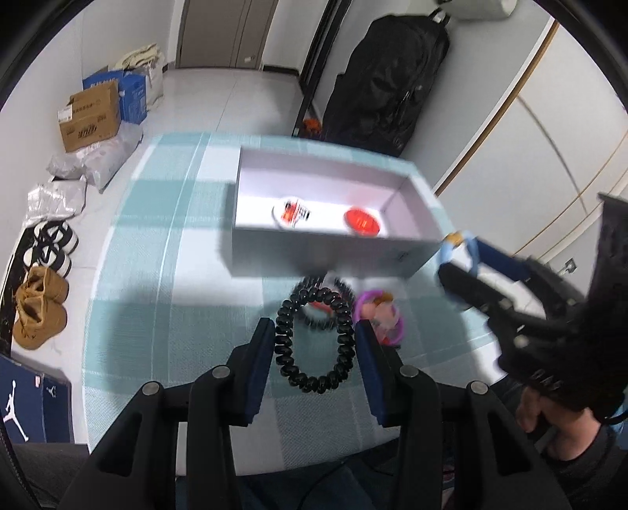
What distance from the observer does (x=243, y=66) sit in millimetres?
1611

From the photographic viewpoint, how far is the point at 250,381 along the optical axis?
0.073m

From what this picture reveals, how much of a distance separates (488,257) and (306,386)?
164mm

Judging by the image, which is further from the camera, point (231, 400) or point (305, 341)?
point (305, 341)

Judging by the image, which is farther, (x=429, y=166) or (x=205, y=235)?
(x=429, y=166)

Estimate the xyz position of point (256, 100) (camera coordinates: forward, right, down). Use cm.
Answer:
(127.4, -36.8, -109.3)

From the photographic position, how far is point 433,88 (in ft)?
1.292

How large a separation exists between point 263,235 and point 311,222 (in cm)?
9.5

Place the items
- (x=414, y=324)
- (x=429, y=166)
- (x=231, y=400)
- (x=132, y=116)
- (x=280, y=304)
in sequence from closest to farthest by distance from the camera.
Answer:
(x=231, y=400), (x=280, y=304), (x=414, y=324), (x=429, y=166), (x=132, y=116)

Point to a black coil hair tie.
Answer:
(314, 376)

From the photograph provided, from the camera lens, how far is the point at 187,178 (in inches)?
8.98

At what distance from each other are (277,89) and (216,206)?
1812 mm

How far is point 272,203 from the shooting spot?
24.0cm

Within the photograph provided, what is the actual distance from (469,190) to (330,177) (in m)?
0.432

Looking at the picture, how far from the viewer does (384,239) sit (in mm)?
177

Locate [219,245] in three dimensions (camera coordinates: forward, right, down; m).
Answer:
(0.199, -0.082, -0.019)

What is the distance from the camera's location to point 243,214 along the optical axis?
8.81 inches

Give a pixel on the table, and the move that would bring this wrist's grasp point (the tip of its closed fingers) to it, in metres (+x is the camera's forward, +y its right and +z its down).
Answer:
(157,274), offset (0.035, -0.126, -0.029)

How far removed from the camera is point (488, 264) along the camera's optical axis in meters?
0.157
